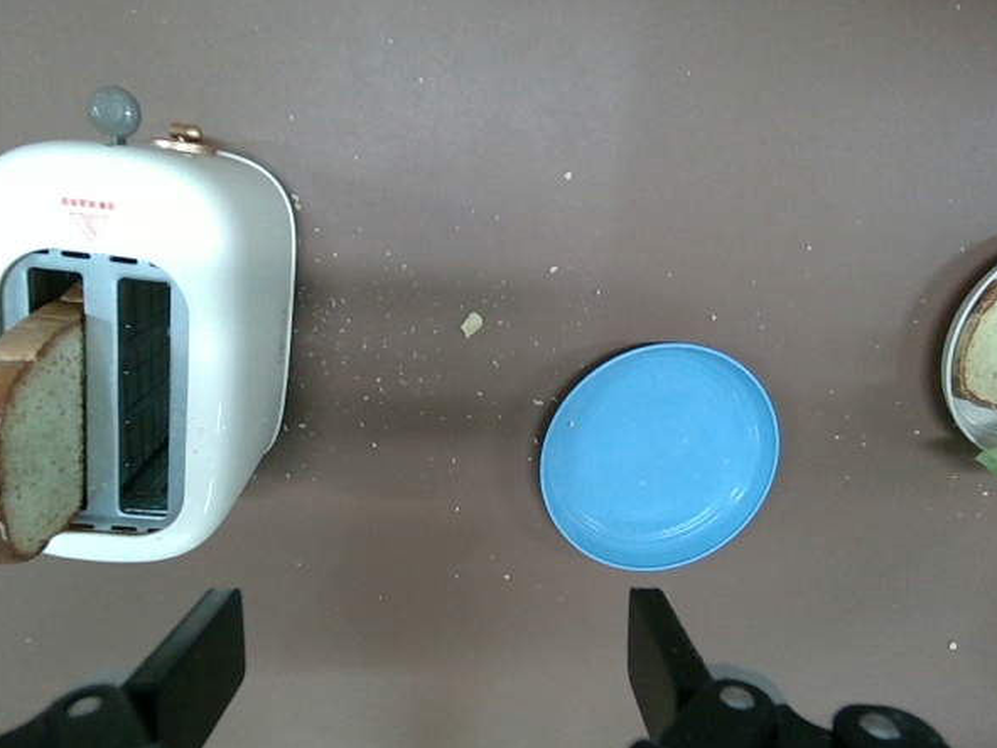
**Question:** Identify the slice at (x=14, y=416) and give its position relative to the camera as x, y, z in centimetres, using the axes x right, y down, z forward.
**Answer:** [-19.3, 2.5, 26.9]

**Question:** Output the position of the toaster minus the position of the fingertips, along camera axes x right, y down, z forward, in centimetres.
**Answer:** [-13.7, -12.2, 14.7]

